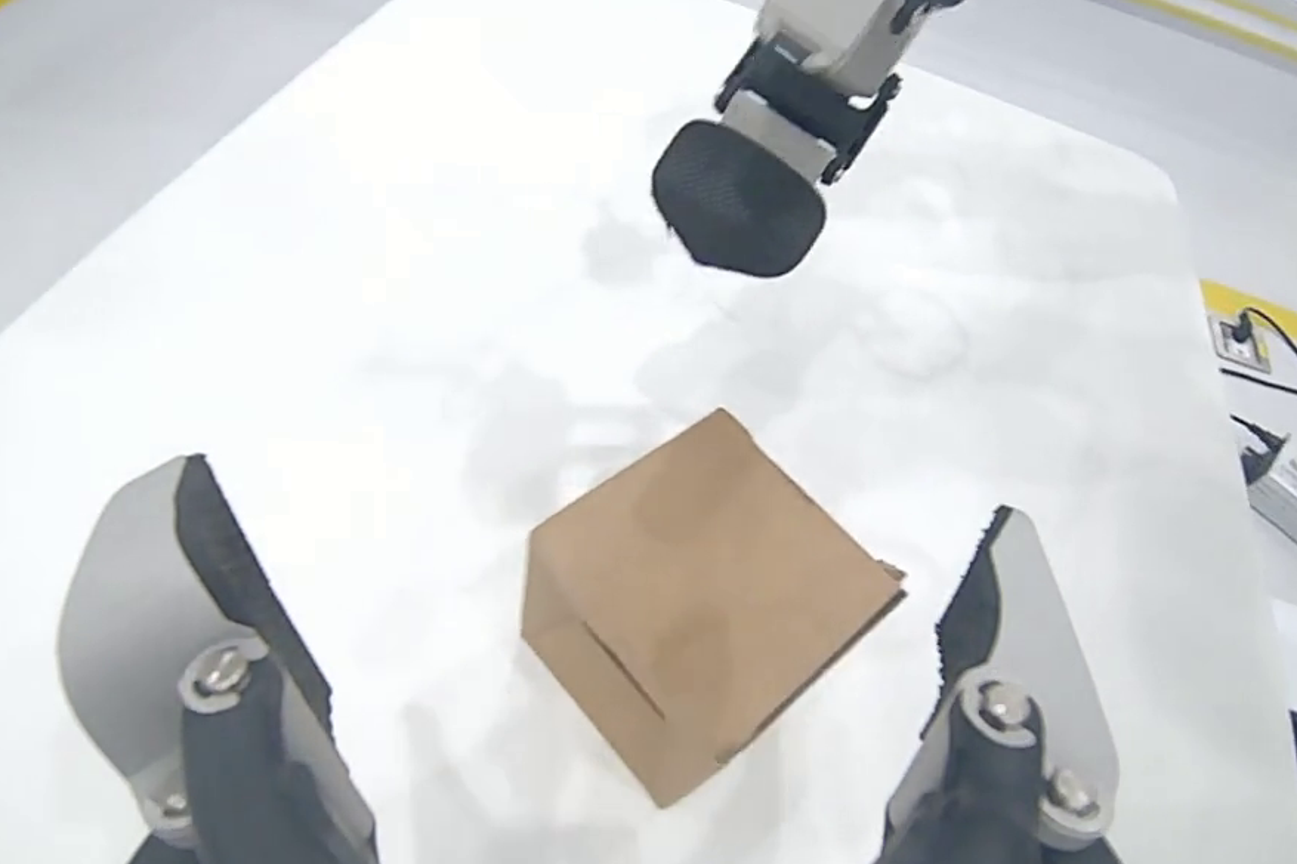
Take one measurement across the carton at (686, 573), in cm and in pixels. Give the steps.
Real size ≈ 7.8 cm
Endpoints: (609, 478), (790, 703)
Size in pixels = √((790 − 609)² + (703 − 478)²) = 289 px
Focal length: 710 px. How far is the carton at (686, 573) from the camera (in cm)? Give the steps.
Distance = focal length × real size / size in pixels = 710 × 7.8 / 289 = 19.2 cm
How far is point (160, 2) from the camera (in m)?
1.55
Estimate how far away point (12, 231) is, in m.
1.14
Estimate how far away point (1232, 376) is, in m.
1.30
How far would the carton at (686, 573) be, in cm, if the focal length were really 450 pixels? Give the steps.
Distance = focal length × real size / size in pixels = 450 × 7.8 / 289 = 12.1 cm
